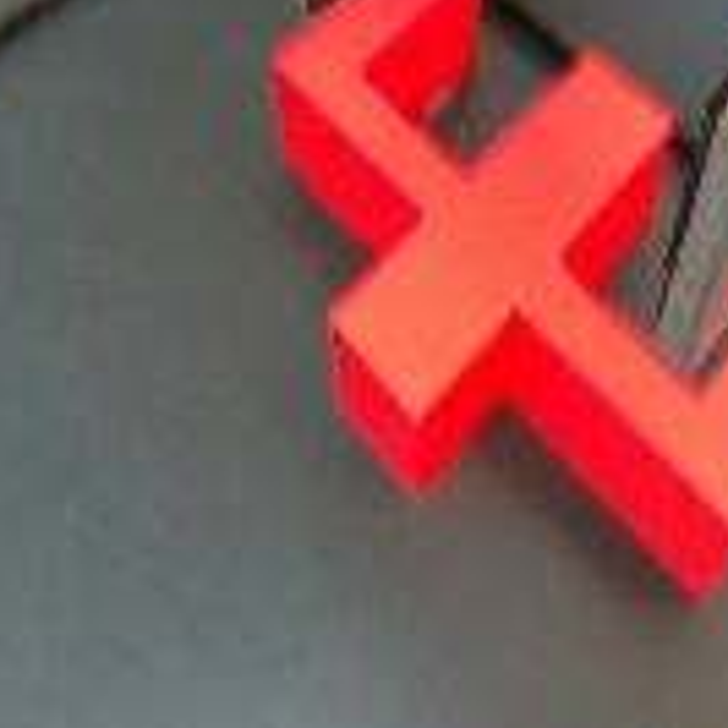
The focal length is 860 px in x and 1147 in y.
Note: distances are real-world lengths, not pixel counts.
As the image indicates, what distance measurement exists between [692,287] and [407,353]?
85mm

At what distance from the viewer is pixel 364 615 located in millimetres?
206

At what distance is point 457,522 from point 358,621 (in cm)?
3.0

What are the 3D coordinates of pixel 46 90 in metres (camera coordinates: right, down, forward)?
(-0.103, -0.067, 0.286)

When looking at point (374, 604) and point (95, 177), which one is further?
point (95, 177)

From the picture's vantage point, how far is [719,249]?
116 millimetres

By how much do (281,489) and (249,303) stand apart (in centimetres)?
4.6

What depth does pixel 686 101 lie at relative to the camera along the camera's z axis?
0.25m

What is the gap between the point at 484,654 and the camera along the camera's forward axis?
200mm

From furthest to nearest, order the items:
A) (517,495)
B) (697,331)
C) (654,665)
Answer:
(517,495) → (654,665) → (697,331)

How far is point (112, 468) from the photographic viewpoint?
226 millimetres

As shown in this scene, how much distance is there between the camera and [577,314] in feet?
0.66

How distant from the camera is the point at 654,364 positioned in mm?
194

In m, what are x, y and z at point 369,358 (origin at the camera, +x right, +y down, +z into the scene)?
(0.002, -0.001, 0.200)

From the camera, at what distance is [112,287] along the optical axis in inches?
9.85

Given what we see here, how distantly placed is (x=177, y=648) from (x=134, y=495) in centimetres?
3.3

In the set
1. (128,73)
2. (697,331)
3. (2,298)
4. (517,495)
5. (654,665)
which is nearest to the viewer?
(697,331)

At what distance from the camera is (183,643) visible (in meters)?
0.20

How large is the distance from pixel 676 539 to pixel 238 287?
5.07 inches

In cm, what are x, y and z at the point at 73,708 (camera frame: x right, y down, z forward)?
(-6.4, 5.7, 20.1)

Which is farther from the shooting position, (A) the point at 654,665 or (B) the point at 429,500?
(B) the point at 429,500

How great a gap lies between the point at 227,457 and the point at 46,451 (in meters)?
0.05
